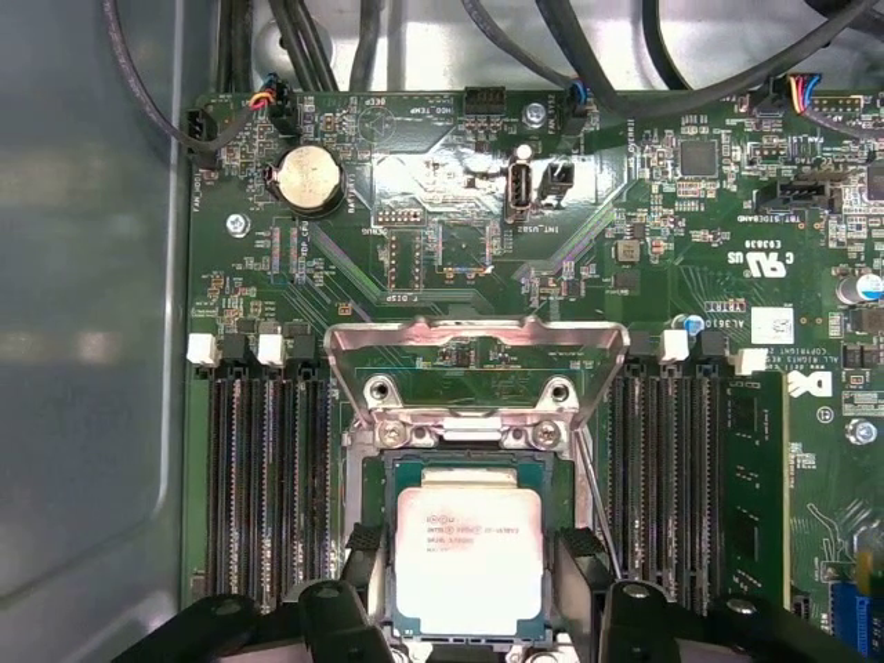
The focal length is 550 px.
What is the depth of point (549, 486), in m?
0.166
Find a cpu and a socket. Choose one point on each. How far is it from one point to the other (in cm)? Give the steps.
Cpu: pixel (470, 558), depth ~ 16.3 cm
Socket: pixel (477, 361), depth ~ 17.3 cm
Difference across the image ~ 5.9 cm
Depth difference = 17.3 - 16.3 = 1.0 cm
Distance = sqrt(difference across the image**2 + depth difference**2) = sqrt(5.9**2 + 1.0**2) = 6.0 cm
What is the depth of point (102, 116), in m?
0.138
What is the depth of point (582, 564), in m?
0.123
